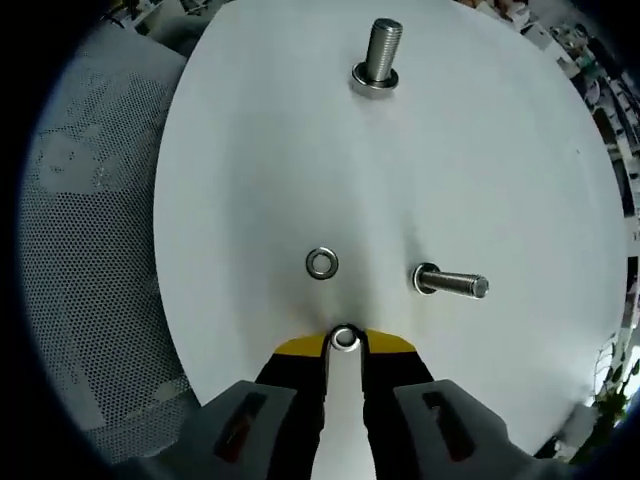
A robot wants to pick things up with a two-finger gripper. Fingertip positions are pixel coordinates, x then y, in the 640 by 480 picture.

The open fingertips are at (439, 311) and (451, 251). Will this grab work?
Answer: Yes

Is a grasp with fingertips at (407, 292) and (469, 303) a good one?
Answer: Yes

